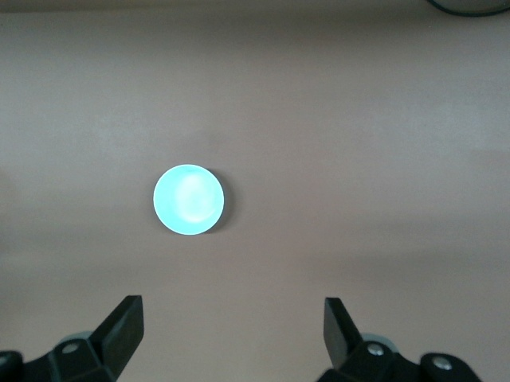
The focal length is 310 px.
Prompt: Alignment to the light blue bowl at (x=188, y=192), two components please: lateral and vertical. Use cm. Answer in a sentence.
Response: Getting the TCP in line with the light blue bowl takes 10.8 centimetres to the left and 1.3 centimetres up.

Prompt: how far forward must the claw go to be level with the light blue bowl
Use cm. Answer in a sentence.
Response: Along the gripper's pointing direction, the light blue bowl lies ahead of the fingertips by 39.2 centimetres.

